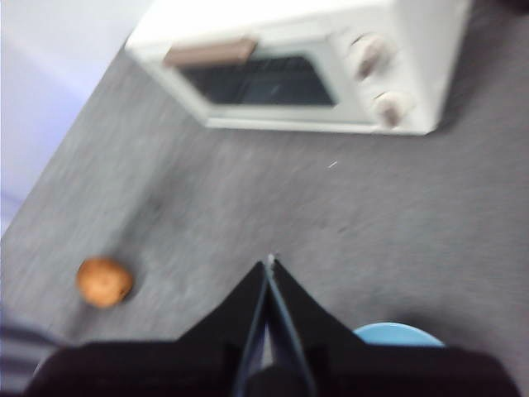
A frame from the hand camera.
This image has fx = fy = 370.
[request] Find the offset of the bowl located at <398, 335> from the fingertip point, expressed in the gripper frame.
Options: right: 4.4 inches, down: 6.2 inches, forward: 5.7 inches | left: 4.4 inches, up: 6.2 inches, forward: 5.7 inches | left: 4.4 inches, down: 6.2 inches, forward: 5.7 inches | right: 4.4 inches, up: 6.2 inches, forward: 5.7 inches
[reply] right: 4.4 inches, down: 6.2 inches, forward: 5.7 inches
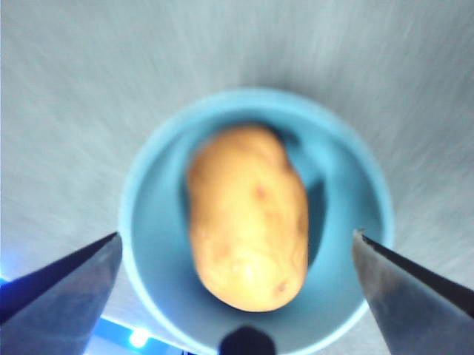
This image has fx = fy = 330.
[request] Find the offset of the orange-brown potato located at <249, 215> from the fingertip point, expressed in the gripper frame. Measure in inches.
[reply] Right: 0.1 inches, up: 0.2 inches, forward: 0.5 inches
